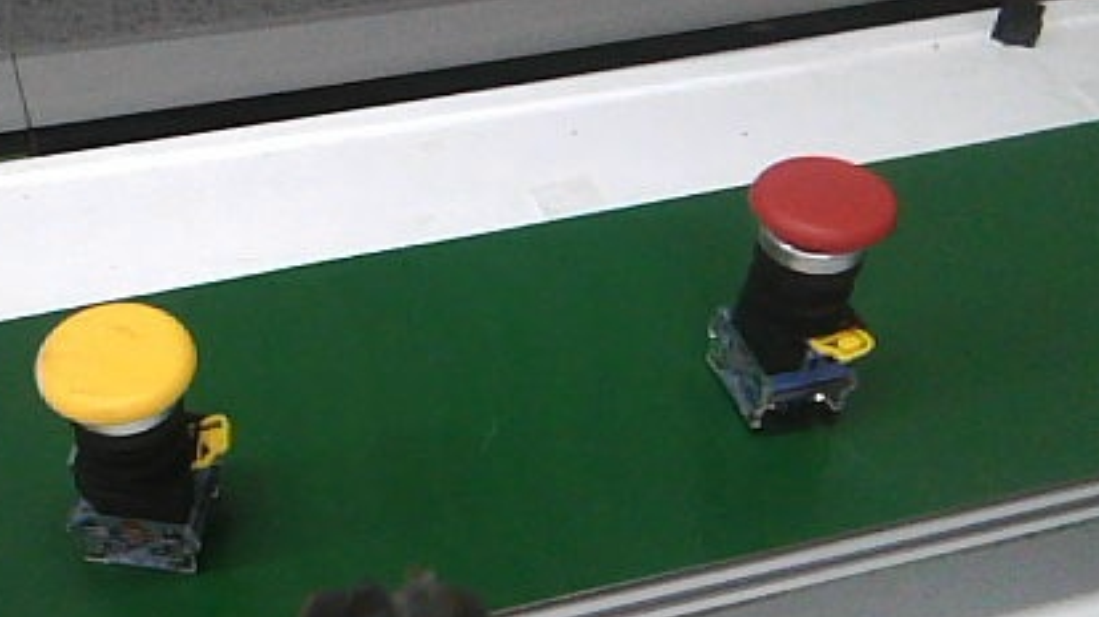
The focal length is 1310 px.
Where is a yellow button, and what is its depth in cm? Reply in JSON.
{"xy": [115, 363], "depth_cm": 31.7}
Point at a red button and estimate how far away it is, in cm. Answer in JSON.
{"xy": [820, 203], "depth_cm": 35.3}
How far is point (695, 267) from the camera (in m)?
0.443
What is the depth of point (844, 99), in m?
0.623
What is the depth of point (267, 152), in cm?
59.5
